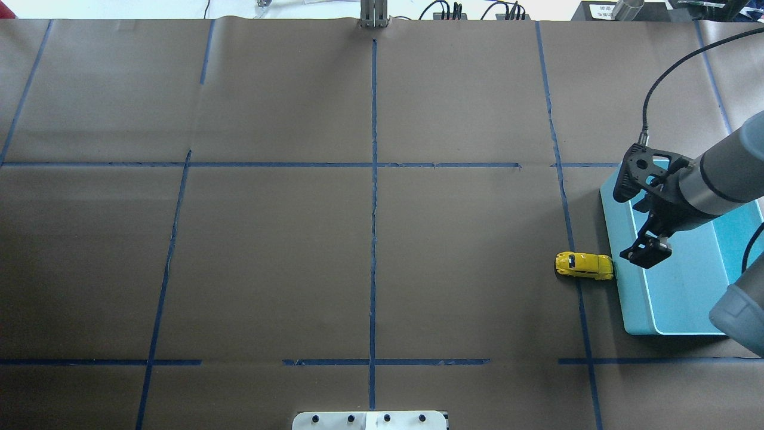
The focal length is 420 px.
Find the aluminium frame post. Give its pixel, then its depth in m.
(373, 13), 0.990 m
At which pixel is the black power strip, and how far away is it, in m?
(519, 13), 1.128 m
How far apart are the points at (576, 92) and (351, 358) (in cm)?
77.4
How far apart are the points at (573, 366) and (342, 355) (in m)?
0.420
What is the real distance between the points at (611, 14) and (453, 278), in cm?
83.7
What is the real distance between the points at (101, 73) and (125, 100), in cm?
10.7
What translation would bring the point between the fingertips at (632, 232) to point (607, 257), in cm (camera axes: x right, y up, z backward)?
2.1, -5.3, -11.6
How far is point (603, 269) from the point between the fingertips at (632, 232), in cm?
12.9
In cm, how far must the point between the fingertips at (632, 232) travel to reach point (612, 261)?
13.7
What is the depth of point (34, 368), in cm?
74.1
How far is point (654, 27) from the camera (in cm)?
103.5
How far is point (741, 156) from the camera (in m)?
0.437
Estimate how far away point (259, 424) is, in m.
0.718
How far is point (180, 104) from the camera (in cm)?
94.4
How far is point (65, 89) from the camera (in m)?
0.957
